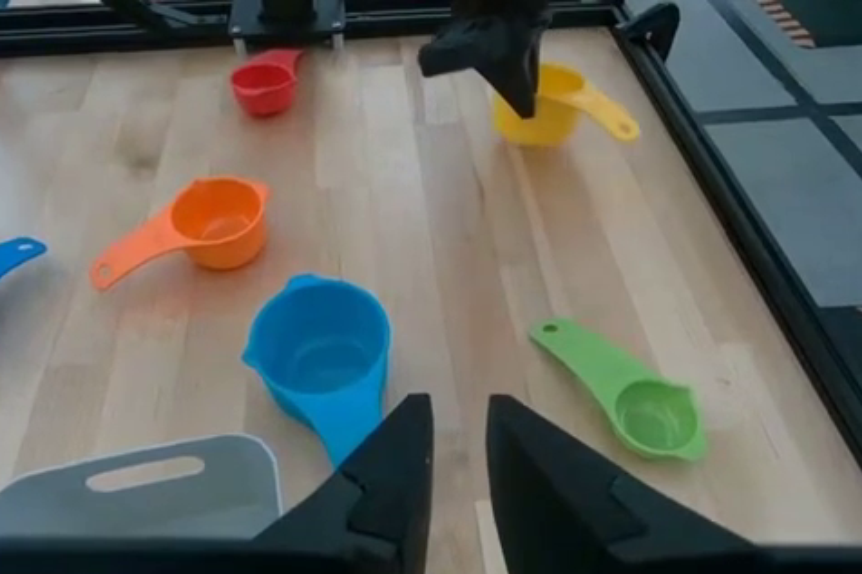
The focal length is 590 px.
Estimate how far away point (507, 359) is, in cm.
40.9
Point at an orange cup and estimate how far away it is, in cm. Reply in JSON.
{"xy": [212, 223], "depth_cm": 47.1}
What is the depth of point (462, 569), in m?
0.327
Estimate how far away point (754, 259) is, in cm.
44.9
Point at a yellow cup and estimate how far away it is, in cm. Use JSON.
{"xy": [571, 98], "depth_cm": 50.5}
